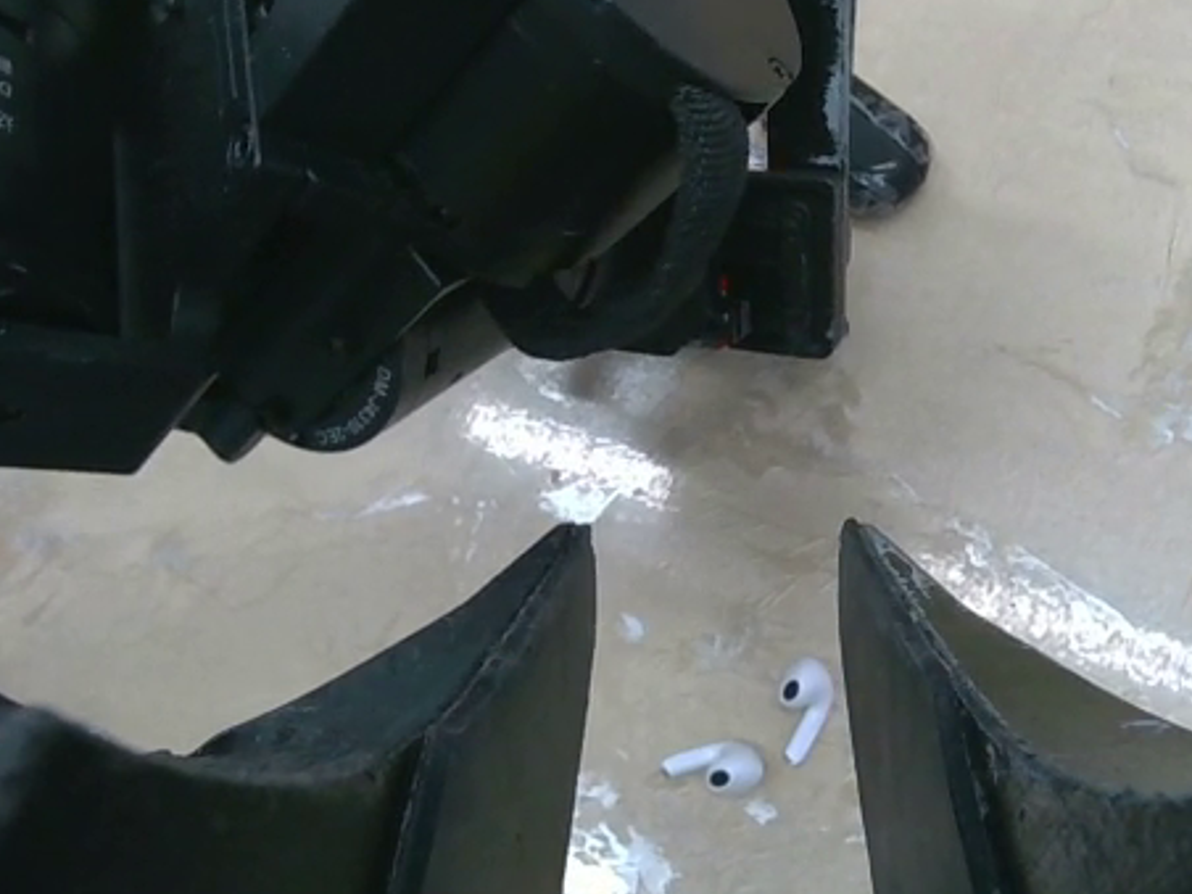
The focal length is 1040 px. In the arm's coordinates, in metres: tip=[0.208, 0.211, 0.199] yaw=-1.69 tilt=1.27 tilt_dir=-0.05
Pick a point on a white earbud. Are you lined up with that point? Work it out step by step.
White earbud: at (810, 689)
Going straight down, the gripper lands at: (858, 706)
Error right in the image ≈ -0.014 m
Error up in the image ≈ 0.003 m
Image right, in the arm's axes = (cos(yaw), sin(yaw)) = (cos(-1.69), sin(-1.69)) = (-0.119, -0.993)
Image up, in the arm's axes = (-sin(yaw), cos(yaw)) = (0.993, -0.119)
Move = error right × image right + error up × image up = -0.014 × (-0.119, -0.993) + 0.003 × (0.993, -0.119) = (0.005, 0.014) m
New position = tip + move = (0.208, 0.211) + (0.005, 0.014) = (0.213, 0.225) m
Distance to move = √(0.005² + 0.014²) = 0.015 m
Lined up (within 0.02 m)? 0.015 < 0.02, so yes
